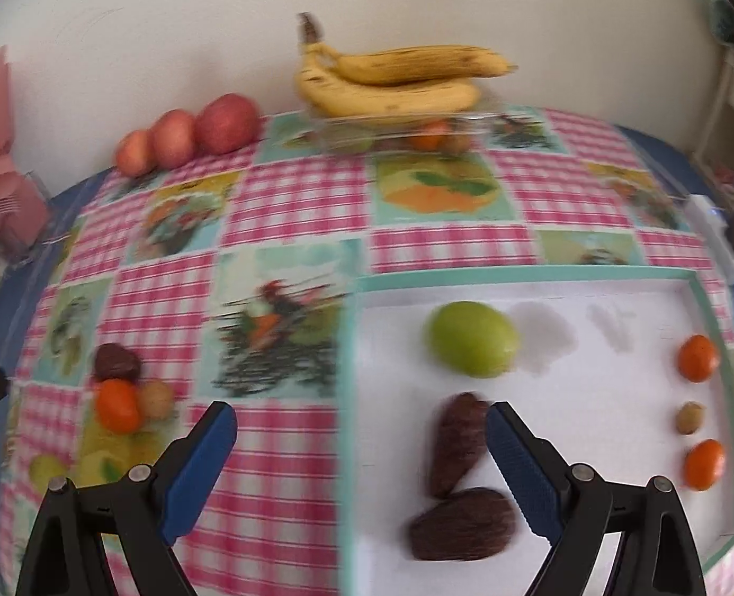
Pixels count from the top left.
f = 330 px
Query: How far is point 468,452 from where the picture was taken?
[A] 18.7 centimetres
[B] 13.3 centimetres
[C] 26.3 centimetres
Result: [B] 13.3 centimetres
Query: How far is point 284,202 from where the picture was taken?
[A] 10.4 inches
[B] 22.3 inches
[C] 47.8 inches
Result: [A] 10.4 inches
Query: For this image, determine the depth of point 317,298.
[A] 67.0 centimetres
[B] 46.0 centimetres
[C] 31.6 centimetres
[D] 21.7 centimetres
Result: [D] 21.7 centimetres
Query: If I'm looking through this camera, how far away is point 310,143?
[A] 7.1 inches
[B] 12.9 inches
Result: [B] 12.9 inches
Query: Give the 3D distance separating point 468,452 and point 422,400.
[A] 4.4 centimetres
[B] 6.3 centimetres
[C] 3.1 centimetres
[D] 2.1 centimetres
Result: [A] 4.4 centimetres
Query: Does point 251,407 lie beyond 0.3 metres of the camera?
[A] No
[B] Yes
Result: [A] No
